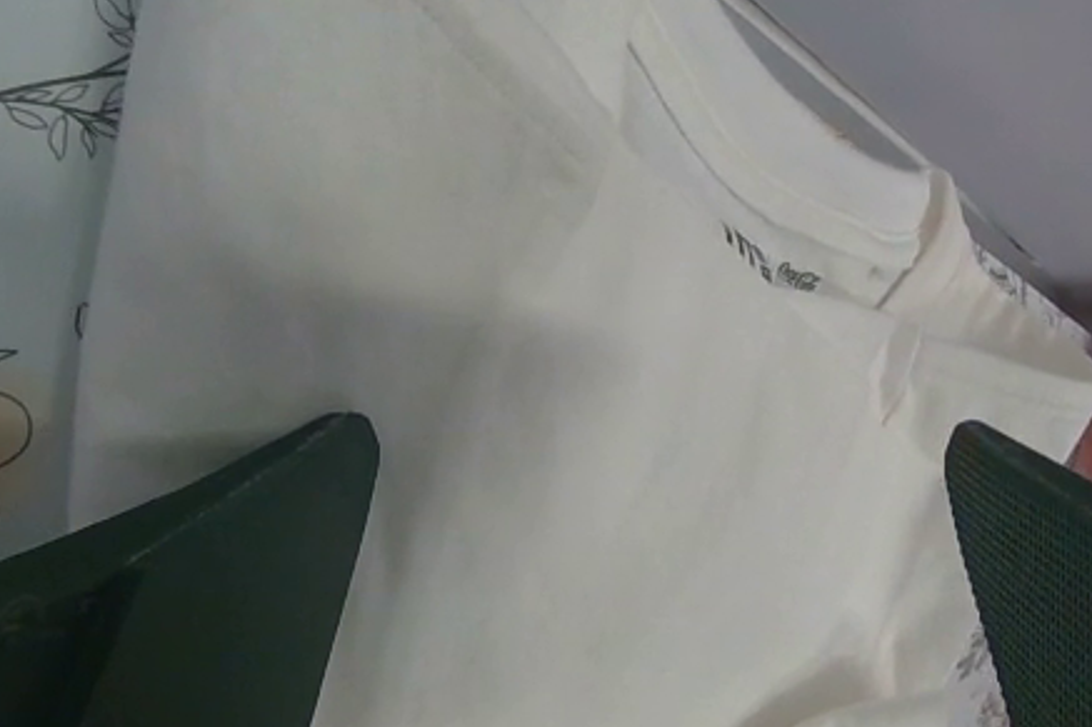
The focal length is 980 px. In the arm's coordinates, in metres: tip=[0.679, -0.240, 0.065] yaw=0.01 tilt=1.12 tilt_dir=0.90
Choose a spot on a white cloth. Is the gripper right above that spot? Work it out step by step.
White cloth: at (660, 610)
Where the gripper would land: (506, 413)
Error right in the image ≈ 0.041 m
Error up in the image ≈ -0.048 m
Image right, in the arm's axes = (cos(yaw), sin(yaw)) = (cos(0.01), sin(0.01)) = (1.000, 0.010)
Image up, in the arm's axes = (-sin(yaw), cos(yaw)) = (-0.010, 1.000)
Move = error right * image right + error up * image up = 0.041 * (1.000, 0.010) + (-0.048) * (-0.010, 1.000) = (0.041, -0.048) m
Goal = tip + move = (0.679, -0.240) + (0.041, -0.048) = (0.720, -0.288) m
Distance to move = sqrt(0.041^2 + (-0.048)^2) = 0.063 m
Lined up (within 0.02 m)? 0.063 >= 0.02, so no
